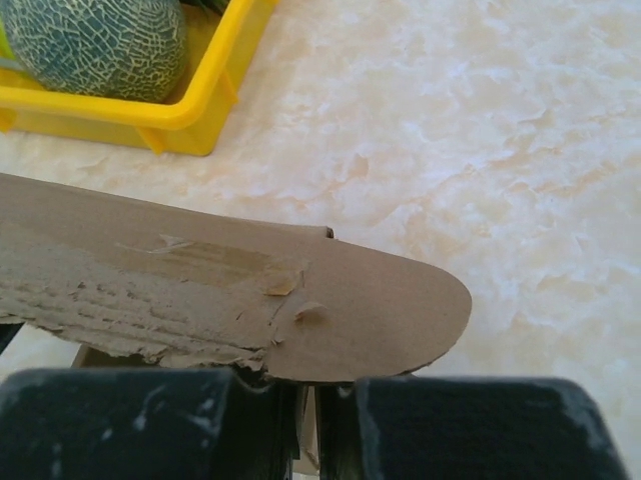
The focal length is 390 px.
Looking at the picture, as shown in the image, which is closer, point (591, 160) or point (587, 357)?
point (587, 357)

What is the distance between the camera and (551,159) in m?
0.28

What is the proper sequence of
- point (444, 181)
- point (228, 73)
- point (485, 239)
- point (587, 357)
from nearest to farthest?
point (587, 357) < point (485, 239) < point (444, 181) < point (228, 73)

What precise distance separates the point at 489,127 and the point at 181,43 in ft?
0.78

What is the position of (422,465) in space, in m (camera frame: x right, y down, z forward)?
(0.008, 0.017, 0.029)

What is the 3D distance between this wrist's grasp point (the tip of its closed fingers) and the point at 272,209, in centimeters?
14.3

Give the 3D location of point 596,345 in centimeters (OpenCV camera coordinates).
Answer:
(15.8, 5.8, 22.1)

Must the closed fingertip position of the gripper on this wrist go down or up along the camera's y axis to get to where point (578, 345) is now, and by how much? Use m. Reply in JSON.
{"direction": "down", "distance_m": 0.039}

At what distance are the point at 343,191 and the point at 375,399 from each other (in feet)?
0.83

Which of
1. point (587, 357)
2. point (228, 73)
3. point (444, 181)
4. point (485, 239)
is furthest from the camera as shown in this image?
point (228, 73)

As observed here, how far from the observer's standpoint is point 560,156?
0.28 metres

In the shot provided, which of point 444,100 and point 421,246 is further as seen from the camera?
point 444,100

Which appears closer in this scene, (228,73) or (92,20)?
(92,20)

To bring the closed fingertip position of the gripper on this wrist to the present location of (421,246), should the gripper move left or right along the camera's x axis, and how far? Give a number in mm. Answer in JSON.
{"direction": "right", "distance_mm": 70}

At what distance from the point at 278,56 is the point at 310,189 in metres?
0.14

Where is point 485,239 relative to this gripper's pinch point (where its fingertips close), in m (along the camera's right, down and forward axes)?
(0.111, -0.023, 0.106)

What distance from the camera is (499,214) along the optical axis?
262 millimetres

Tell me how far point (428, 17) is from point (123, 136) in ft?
0.92

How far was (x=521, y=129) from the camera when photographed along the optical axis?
0.29m

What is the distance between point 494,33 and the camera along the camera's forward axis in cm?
33.2

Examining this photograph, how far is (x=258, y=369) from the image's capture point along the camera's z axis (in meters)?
0.07

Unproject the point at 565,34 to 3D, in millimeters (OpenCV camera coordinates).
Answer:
(204, -174, 323)

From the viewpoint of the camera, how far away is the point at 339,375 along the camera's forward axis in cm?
7.3

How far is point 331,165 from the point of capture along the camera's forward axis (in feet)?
0.96

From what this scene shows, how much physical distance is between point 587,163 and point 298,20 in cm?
27.5

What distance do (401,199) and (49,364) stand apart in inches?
10.14

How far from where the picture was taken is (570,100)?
29.5 cm
